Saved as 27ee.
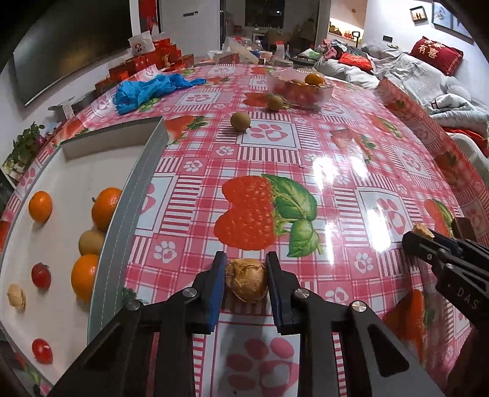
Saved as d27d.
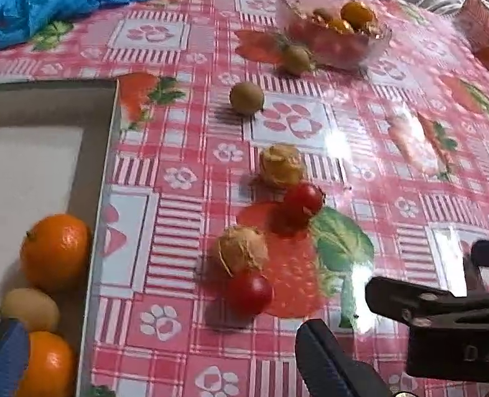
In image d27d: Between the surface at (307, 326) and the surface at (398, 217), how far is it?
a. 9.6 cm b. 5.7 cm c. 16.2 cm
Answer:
c.
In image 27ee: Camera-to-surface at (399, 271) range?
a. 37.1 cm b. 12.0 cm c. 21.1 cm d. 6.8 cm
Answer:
b.
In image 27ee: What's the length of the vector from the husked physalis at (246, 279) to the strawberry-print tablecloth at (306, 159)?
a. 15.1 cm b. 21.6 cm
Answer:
a.
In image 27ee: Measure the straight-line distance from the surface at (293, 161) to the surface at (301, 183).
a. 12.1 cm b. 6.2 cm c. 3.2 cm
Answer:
c.
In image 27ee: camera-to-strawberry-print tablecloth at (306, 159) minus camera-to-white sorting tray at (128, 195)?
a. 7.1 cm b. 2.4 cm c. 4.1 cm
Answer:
a.
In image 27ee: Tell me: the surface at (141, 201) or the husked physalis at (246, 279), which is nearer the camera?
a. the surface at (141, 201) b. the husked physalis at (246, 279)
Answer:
b.
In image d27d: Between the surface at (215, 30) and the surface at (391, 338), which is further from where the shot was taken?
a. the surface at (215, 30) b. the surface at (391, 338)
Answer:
a.
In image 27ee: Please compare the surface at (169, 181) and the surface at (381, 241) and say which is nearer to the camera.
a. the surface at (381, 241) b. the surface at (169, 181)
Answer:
a.
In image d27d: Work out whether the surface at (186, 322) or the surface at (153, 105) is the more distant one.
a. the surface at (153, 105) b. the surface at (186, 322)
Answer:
a.
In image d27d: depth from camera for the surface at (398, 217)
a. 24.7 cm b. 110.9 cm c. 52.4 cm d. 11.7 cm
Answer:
a.
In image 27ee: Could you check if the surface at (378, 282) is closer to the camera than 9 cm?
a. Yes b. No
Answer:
b.
